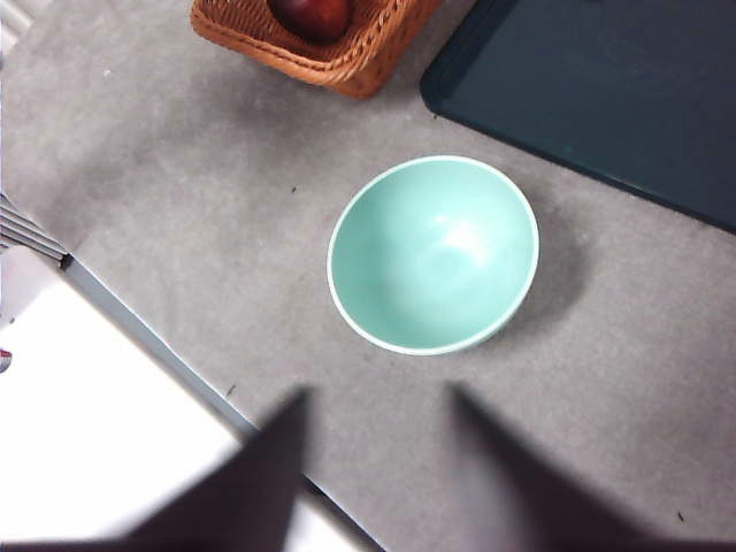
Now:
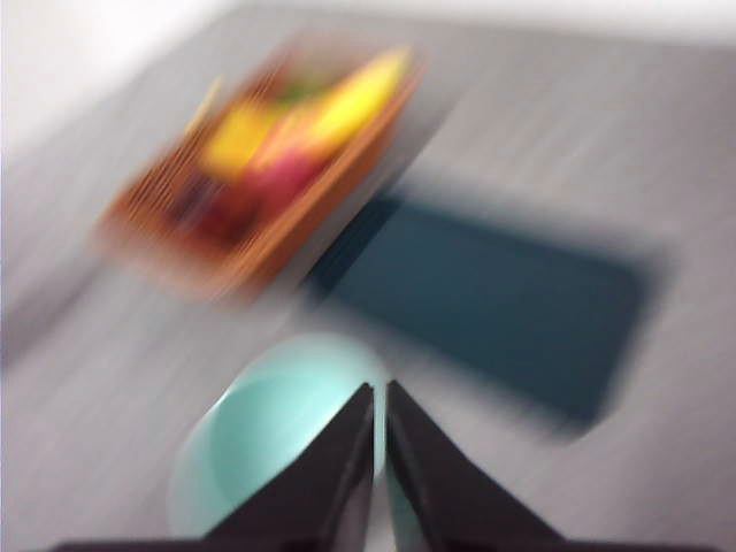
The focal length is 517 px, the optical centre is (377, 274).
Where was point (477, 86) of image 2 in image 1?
out of view
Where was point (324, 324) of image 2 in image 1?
[440, 141]
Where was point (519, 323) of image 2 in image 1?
[690, 130]
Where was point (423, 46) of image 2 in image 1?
out of view
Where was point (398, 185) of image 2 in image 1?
out of view
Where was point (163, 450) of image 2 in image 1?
[281, 274]
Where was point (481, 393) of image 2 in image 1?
[634, 216]
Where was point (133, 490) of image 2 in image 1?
[257, 311]
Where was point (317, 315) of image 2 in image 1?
[432, 131]
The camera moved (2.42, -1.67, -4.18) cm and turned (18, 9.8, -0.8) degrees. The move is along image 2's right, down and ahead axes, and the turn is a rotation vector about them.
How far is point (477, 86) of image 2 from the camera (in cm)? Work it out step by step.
Same point in image 1: out of view, so can't triangulate
Depth ≈ 60.7 cm
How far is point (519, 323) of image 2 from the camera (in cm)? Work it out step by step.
Same point in image 1: (690, 130)
Lens distortion: small
Corrected for the turn = (690, 130) rotated by (-18, -9.8, 0.8) degrees = (572, 304)
Shift in x = 572 − 519 = 53 px
Pixels from centre = 572 − 377 = 195 px
Depth = (focal length × move right − pixels from centre × move ahead) / shift = (517 × 2.42 − 195 × (-4.18)) / 53 = (1251.14 − (-815.1)) / 53 = 2066.24 / 53 = 39.0 cm
